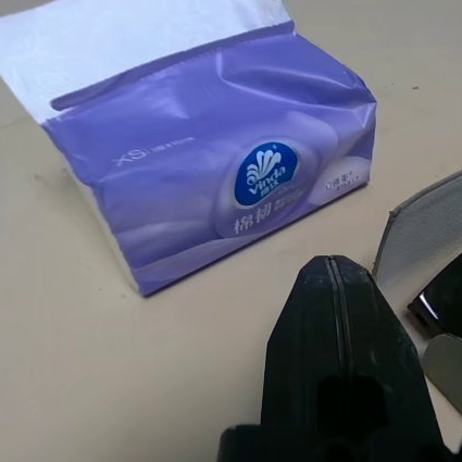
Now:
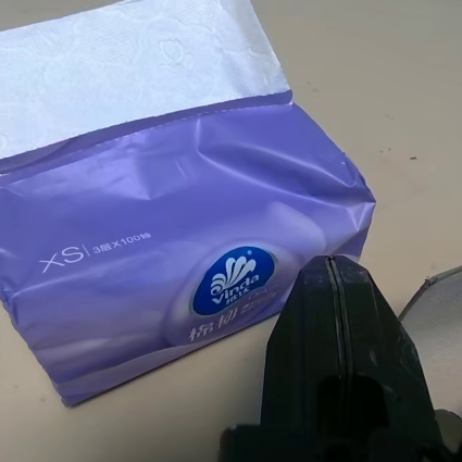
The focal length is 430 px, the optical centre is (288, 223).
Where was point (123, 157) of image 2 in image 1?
[162, 87]
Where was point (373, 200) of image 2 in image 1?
[374, 101]
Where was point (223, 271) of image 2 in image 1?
[255, 162]
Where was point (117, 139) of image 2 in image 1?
[156, 73]
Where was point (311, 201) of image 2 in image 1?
[320, 106]
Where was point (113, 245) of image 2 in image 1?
[166, 146]
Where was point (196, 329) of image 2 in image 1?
[239, 221]
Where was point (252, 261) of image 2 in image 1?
[278, 154]
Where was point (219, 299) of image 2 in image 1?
[254, 189]
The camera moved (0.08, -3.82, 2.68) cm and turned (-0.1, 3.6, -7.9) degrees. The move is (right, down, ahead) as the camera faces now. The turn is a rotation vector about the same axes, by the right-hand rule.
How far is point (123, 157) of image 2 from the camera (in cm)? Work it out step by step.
Match in image 1: (162, 87)
Lens distortion: small
Corrected for the turn = (162, 87) rotated by (0.1, -3.6, 7.9) degrees = (153, 65)
Disparity in y = 65 - 157 = -92 px
Pixels from centre = 65 - 223 = -158 px
Depth = (focal length × move down - pixels from centre × move ahead) / disparity = (430 × (-3.82) - (-158) × 2.68) / (-92) = (-1642.6 - (-423.44)) / (-92) = -1219.16 / (-92) = 13.3 cm
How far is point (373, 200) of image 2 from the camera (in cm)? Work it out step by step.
Match in image 1: (374, 101)
Lens distortion: small
Corrected for the turn = (374, 101) rotated by (0.1, -3.6, 7.9) degrees = (362, 113)
Disparity in y = 113 - 200 = -87 px
Pixels from centre = 113 - 223 = -110 px
Depth = (focal length × move down - pixels from centre × move ahead) / disparity = (430 × (-3.82) - (-110) × 2.68) / (-87) = (-1642.6 - (-294.8)) / (-87) = -1347.8 / (-87) = 15.5 cm
